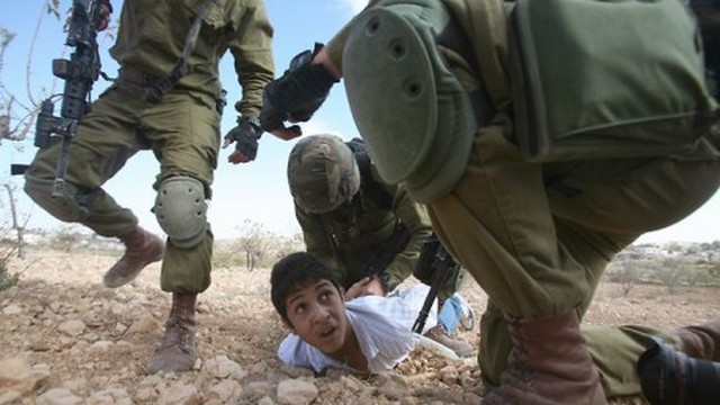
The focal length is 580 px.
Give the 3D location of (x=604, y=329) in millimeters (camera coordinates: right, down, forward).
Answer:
(654, 338, 1562)

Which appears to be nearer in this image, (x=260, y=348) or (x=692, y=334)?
(x=692, y=334)

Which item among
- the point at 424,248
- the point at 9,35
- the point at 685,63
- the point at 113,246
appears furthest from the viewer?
the point at 113,246

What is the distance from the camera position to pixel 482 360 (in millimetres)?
1569

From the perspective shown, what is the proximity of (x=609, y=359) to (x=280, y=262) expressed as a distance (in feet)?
4.34

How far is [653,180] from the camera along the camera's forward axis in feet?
3.70

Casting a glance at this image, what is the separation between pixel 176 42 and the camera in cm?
254

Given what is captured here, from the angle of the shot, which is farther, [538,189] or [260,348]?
[260,348]

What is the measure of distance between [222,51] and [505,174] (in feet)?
6.54

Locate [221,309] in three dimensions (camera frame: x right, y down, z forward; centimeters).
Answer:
(-80, 62, 336)

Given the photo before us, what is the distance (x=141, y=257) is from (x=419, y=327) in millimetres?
1506

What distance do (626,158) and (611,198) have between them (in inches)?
3.9

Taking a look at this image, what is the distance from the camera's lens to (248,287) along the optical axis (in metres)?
5.32

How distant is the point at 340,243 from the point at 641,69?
2.37 meters

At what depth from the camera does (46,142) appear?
2412 millimetres

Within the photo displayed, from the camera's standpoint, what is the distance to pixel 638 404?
1.47 meters

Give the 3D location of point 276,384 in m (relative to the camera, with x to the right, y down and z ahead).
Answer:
(-0.25, 0.54, 1.74)

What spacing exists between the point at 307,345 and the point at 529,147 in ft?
5.03

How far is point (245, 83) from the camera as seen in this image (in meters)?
2.59

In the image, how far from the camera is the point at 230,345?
7.90 feet

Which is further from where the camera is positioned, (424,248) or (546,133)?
(424,248)

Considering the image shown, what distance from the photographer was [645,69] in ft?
3.06

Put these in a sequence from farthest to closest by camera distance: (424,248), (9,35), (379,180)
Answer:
(9,35), (379,180), (424,248)
